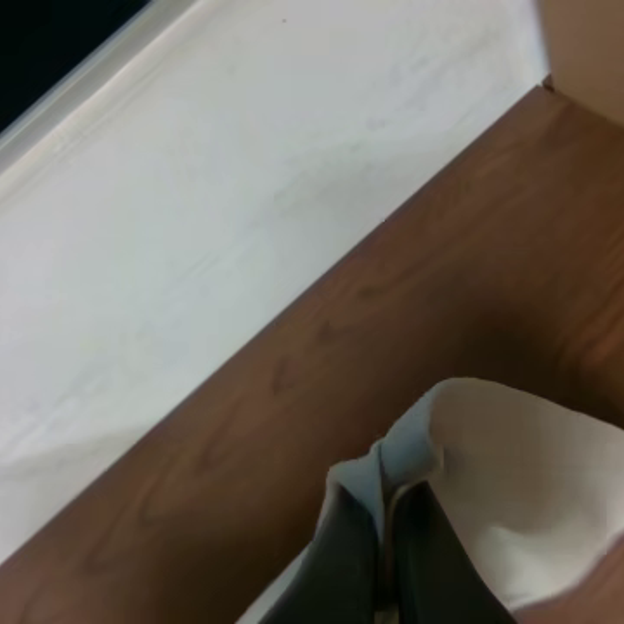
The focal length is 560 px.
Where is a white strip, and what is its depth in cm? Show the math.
Pixel: (179, 227)
Opposite edges: (12, 124), (223, 361)
Span in pixels = √((223 − 12)² + (361 − 124)²) = 317 px
Actual span ≈ 37.4 cm
Depth = focal length × actual span / span in pixels = 560 × 37.4 / 317 = 66.1 cm
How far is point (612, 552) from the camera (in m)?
0.50
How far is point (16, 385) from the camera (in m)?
0.62
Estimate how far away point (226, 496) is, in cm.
68.8
